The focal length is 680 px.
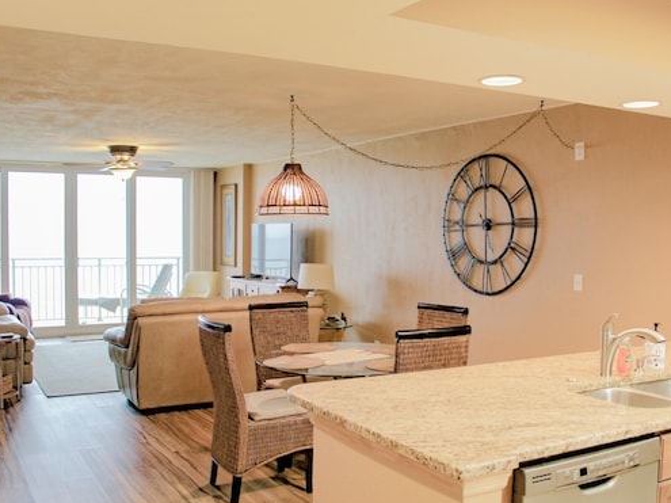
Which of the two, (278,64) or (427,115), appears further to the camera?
(427,115)

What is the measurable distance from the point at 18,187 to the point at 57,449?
5969 millimetres

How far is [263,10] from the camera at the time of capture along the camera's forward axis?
1937mm

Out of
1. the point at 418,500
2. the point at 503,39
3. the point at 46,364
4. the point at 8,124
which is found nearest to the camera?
the point at 418,500

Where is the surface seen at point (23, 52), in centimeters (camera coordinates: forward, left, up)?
(364, 166, 106)

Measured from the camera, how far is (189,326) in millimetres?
5419

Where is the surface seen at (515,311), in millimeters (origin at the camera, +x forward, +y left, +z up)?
(5263, -1397, -463)

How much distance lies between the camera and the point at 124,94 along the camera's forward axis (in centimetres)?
469

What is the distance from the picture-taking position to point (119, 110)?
5304 millimetres

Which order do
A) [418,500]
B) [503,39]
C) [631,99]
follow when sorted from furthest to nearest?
[631,99], [503,39], [418,500]

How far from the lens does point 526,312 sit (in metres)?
5.17

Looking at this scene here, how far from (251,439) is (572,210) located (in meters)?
2.74

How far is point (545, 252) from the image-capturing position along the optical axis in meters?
4.99

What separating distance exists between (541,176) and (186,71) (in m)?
2.65

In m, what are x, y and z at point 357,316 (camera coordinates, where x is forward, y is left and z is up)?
(7.28, -0.23, -0.70)

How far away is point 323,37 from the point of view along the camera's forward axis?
2.18 meters

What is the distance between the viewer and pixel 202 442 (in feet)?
15.4

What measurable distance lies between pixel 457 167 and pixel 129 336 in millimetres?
3066

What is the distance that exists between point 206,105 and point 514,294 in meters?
2.76

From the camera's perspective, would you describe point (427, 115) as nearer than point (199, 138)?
Yes

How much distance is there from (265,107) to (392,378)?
10.5 feet

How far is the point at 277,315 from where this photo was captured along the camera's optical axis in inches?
182

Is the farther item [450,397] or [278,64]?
[278,64]
